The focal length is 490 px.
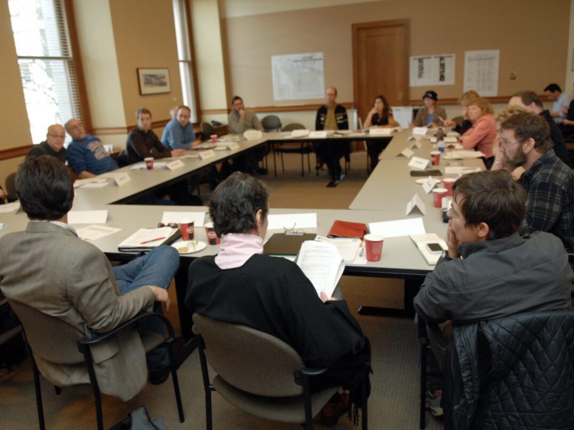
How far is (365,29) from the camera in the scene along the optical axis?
8735 mm

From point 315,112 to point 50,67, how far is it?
4707 mm

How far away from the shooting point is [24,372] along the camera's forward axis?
8.48ft

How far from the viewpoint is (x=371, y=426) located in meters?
2.05

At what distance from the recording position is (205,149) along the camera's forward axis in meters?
5.82

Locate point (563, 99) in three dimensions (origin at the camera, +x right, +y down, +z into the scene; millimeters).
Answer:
(4174, -1739, 7452)

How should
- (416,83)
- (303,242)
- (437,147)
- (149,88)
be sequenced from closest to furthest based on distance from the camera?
(303,242), (437,147), (149,88), (416,83)

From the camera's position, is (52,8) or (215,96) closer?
(52,8)

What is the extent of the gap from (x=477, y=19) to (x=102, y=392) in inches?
328

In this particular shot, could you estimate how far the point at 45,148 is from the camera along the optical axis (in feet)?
14.5

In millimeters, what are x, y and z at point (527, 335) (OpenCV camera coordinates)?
(663, 333, 1358)

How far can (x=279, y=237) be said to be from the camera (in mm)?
2328

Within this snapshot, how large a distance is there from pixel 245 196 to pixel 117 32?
6.01 meters

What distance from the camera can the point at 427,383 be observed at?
82.3 inches

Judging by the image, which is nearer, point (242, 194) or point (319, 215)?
point (242, 194)

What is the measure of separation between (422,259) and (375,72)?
7401 millimetres

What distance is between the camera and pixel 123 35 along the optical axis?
6.76 m

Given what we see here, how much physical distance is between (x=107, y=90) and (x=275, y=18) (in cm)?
380

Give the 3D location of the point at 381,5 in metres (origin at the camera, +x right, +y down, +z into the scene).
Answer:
(1.64, -3.63, 8.52)

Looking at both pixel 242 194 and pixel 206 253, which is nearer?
pixel 242 194

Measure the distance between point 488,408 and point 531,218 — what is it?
3.56 ft

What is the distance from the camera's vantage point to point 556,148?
359cm

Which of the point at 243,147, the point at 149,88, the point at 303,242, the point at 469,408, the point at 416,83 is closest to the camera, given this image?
the point at 469,408
